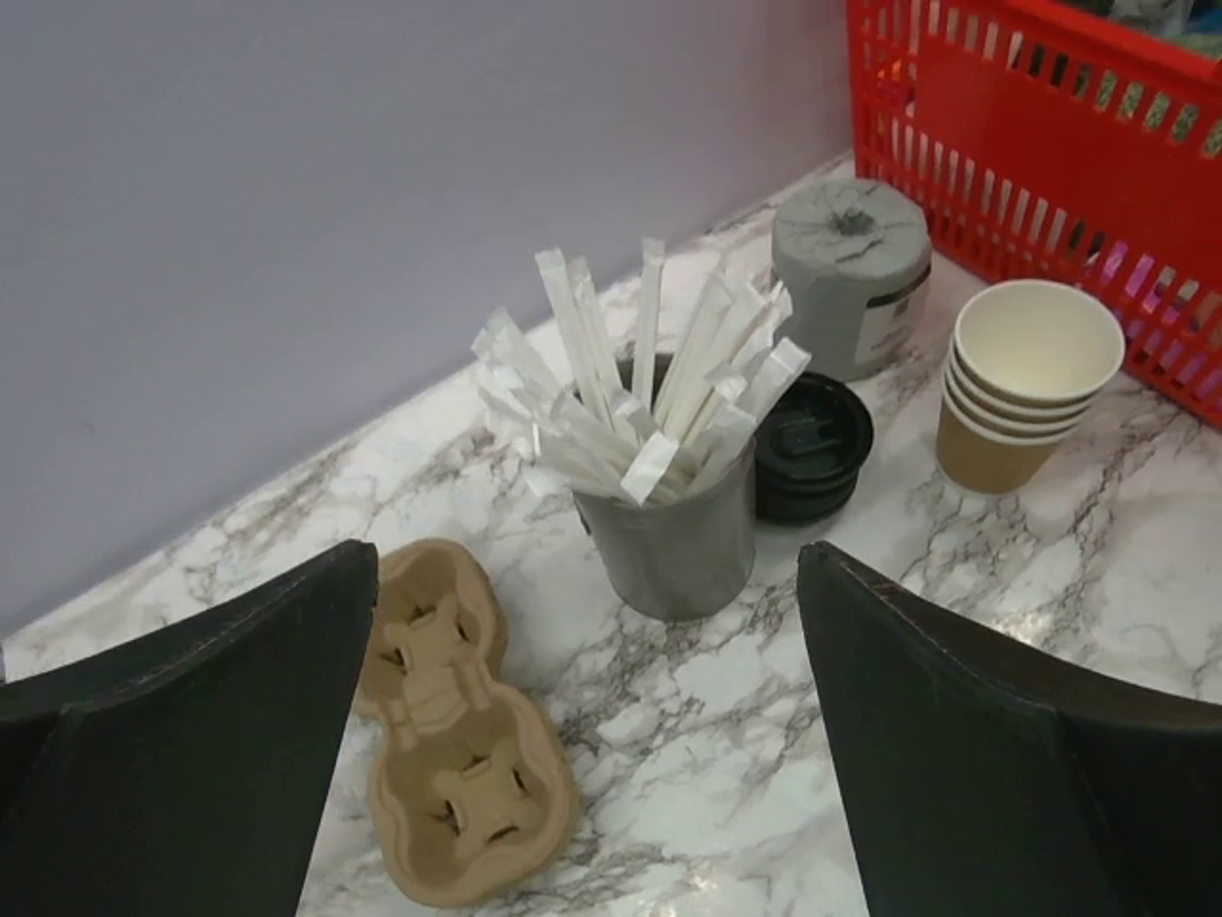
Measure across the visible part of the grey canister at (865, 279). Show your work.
Real size ≈ 10.0 cm
Endpoints: (781, 279), (927, 279)
Size in the image = 927 - 781 = 146 px
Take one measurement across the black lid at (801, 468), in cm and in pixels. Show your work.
Real size ≈ 10.1 cm
Endpoints: (779, 522), (838, 383)
Size in the image = sqrt((838 - 779)^2 + (522 - 383)^2) = 151 px
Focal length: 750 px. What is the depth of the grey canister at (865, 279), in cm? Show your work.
Distance = focal length * real size / size in the image = 750 * 10.0 / 146 = 51.4 cm
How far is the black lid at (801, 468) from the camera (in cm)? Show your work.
Distance = focal length * real size / size in the image = 750 * 10.1 / 151 = 50.2 cm
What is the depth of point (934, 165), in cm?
57.7
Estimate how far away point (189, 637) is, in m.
0.097
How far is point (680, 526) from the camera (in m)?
0.398
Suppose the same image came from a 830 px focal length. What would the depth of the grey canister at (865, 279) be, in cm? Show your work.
Distance = focal length * real size / size in the image = 830 * 10.0 / 146 = 56.8 cm
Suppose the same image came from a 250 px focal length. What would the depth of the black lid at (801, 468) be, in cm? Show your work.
Distance = focal length * real size / size in the image = 250 * 10.1 / 151 = 16.7 cm
